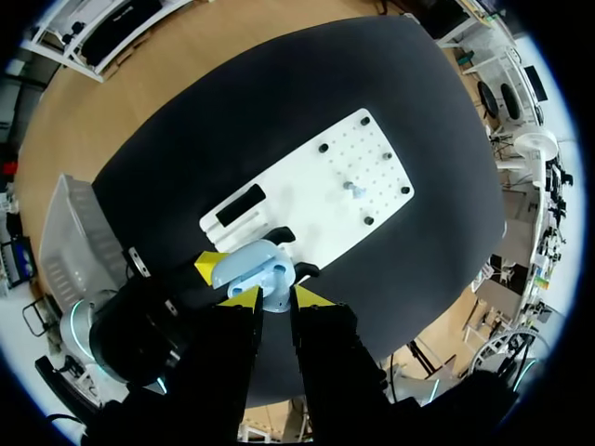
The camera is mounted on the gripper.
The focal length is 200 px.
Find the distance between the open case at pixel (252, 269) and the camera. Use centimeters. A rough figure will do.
Looks like 13 centimeters.
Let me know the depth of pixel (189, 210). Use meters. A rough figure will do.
Its depth is about 0.26 meters.
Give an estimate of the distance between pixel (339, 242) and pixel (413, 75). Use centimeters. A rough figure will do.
35 centimeters or so.
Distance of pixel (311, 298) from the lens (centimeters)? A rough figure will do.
I'd estimate 11 centimeters.
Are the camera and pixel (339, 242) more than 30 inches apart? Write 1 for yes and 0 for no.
0
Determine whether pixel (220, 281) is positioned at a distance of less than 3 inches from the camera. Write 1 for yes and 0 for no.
0
